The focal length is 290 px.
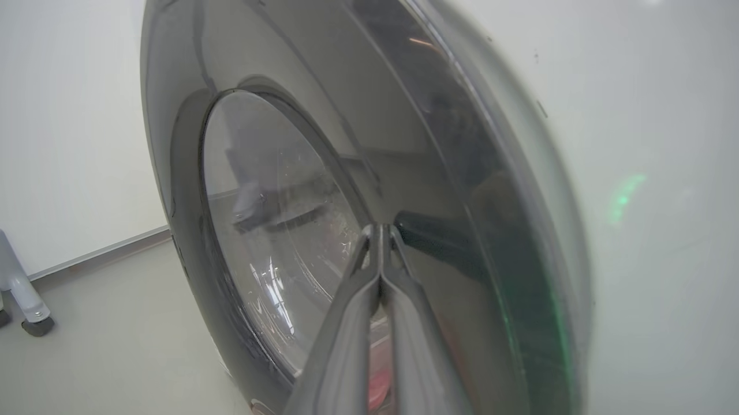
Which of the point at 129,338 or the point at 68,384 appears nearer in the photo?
the point at 68,384

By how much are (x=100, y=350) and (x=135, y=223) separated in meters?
0.460

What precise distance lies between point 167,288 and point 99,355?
0.226 metres

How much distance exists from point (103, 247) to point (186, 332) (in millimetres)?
487

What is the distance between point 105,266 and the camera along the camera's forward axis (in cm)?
87.5

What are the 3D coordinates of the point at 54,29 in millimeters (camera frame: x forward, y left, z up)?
(626, 737, 417)

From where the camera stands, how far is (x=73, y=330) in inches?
26.12

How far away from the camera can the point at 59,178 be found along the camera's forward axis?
0.742 m

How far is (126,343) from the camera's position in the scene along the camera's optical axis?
64.6 cm

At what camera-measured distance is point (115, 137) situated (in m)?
0.814

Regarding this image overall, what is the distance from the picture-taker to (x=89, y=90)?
28.49 inches

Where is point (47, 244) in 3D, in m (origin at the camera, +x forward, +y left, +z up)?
(0.767, 0.904, -0.110)

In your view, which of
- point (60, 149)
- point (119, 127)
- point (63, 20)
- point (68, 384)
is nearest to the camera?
point (68, 384)

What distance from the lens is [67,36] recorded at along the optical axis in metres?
0.646

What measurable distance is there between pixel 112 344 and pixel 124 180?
0.497m

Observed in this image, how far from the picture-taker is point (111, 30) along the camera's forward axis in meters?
0.708

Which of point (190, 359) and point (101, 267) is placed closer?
point (190, 359)

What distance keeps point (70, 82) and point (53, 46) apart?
8.6cm

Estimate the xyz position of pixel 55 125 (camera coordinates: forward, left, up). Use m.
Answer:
(0.694, 0.797, 0.203)

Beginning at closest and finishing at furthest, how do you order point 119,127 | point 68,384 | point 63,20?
1. point 68,384
2. point 63,20
3. point 119,127

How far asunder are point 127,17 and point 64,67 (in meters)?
0.202

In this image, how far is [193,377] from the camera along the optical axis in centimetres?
59.2

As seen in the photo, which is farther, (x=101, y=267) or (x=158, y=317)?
(x=101, y=267)
